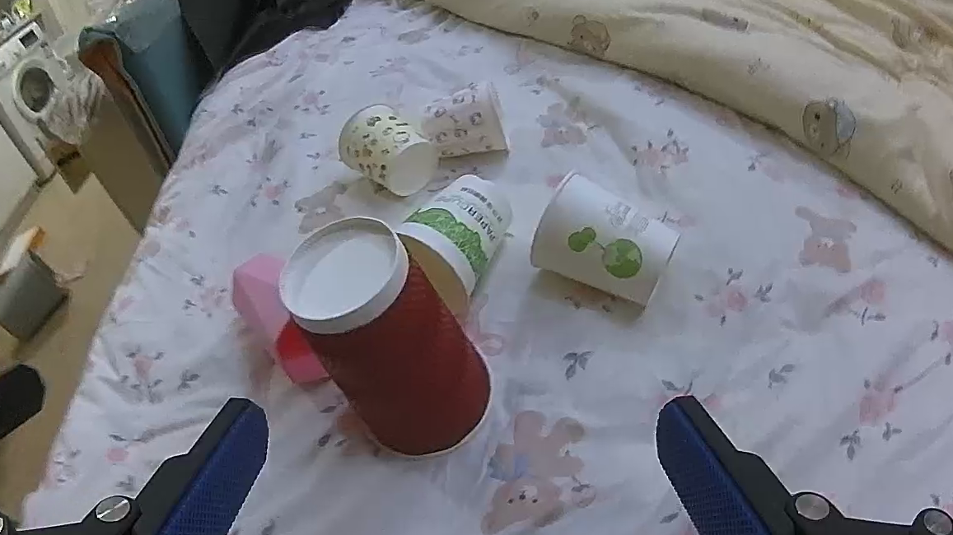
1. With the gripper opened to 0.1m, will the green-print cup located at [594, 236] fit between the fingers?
yes
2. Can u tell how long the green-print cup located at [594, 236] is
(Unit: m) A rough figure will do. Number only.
0.08
